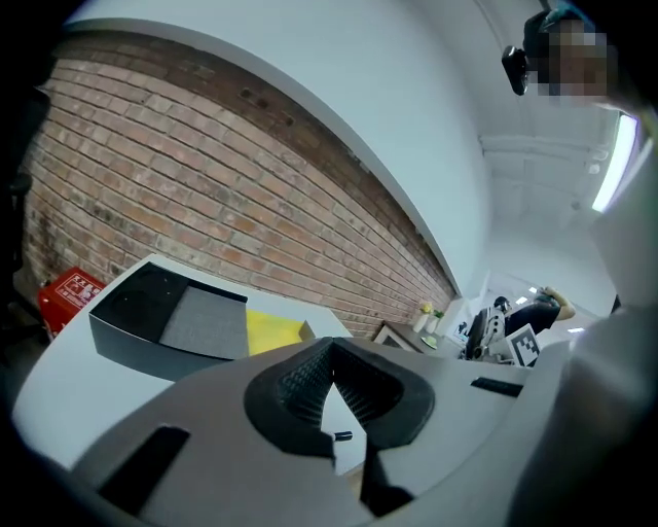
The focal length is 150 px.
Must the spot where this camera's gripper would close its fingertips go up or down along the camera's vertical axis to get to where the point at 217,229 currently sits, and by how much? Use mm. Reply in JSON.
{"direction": "up", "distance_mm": 167}

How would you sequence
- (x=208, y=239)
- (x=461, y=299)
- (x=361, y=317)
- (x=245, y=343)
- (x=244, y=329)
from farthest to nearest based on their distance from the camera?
(x=461, y=299) → (x=361, y=317) → (x=208, y=239) → (x=244, y=329) → (x=245, y=343)

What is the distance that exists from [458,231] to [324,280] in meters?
1.224

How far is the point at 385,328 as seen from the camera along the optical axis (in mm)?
1132

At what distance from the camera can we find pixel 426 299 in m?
1.502

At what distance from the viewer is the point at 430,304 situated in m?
1.255

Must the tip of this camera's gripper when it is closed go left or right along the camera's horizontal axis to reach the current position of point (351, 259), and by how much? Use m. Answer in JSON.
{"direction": "right", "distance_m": 0.098}

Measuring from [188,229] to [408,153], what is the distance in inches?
35.89

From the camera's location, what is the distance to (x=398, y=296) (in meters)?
1.154

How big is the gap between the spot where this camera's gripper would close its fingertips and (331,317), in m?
0.654

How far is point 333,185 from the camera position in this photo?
23.86 inches

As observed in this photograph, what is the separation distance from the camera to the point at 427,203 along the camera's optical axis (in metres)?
0.740

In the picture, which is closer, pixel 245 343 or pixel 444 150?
pixel 245 343

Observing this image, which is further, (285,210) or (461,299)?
(461,299)

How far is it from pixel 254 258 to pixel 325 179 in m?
0.416

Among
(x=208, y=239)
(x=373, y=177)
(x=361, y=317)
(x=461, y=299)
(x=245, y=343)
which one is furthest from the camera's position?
(x=461, y=299)

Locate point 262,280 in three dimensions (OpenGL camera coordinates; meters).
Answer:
(-0.269, -0.071, -0.589)

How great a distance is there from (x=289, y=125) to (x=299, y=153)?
4.53 inches

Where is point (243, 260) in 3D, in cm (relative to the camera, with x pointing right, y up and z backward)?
(-32.0, 0.6, -52.8)

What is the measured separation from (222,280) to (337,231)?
1.675ft

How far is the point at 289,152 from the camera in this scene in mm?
480

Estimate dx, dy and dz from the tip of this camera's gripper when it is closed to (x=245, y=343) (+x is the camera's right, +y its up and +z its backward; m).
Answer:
(-0.161, -0.092, -0.131)

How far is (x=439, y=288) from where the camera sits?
5.364ft

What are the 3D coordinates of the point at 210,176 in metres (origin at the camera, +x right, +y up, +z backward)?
(-0.383, 0.275, -0.386)

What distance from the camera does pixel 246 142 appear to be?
40.1cm

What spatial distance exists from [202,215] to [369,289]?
2.971ft

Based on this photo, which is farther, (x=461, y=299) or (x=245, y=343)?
(x=461, y=299)
